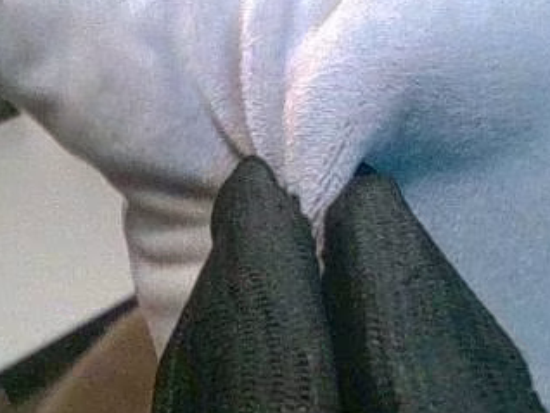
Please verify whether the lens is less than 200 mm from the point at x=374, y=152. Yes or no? yes
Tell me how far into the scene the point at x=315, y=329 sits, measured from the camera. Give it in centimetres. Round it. 7 cm
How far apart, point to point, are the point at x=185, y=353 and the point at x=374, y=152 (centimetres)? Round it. 4 cm
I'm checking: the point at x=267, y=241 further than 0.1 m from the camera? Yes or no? no
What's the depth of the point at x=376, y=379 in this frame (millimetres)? 64 mm
